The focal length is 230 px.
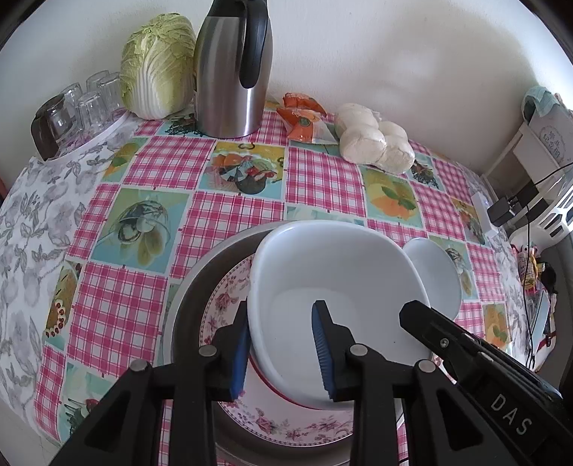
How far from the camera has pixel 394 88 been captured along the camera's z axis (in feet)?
1.44

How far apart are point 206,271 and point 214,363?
0.12m

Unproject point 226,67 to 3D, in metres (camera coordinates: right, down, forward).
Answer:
(-0.084, -0.241, 0.264)

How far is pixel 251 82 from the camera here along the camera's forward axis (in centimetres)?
25.0

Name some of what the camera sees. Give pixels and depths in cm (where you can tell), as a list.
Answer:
- white squarish bowl [339,275]: 16.8 cm
- steel thermos [231,65]: 26.2 cm
- tray [92,142]
- floral plate [226,290]: 18.5 cm
- orange snack packet [301,117]: 36.1 cm
- round white bowl [438,279]: 25.7 cm

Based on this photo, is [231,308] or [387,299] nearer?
[387,299]

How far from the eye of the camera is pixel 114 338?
17.7 centimetres

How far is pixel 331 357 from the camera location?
76mm

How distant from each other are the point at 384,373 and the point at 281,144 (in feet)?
1.23

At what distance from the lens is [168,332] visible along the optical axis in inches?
5.80

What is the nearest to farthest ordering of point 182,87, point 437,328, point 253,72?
point 437,328
point 253,72
point 182,87

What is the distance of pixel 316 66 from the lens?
1.363ft

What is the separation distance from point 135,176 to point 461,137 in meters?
0.82

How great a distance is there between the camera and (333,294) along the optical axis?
172 millimetres

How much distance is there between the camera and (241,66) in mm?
228

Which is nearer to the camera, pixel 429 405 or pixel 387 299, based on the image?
pixel 429 405

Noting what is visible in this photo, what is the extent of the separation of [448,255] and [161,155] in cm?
45.1

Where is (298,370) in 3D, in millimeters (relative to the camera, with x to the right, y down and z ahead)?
(8, 93, 137)
